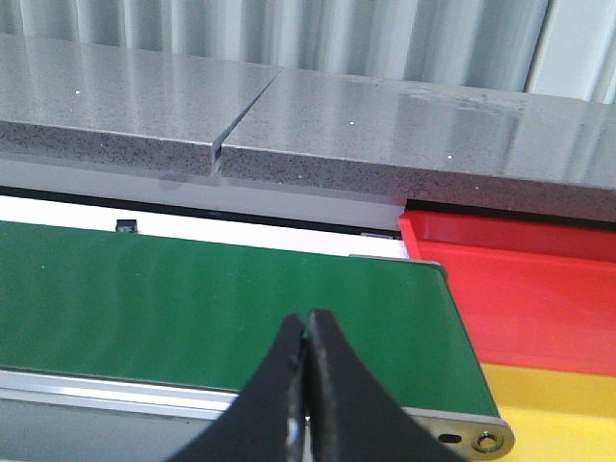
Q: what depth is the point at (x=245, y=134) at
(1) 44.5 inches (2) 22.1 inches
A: 2
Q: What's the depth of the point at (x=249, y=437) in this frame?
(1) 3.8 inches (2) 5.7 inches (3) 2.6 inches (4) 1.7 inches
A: 3
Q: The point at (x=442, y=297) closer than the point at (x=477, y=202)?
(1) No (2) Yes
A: 2
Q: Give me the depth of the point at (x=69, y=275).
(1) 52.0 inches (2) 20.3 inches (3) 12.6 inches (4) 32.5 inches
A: 3
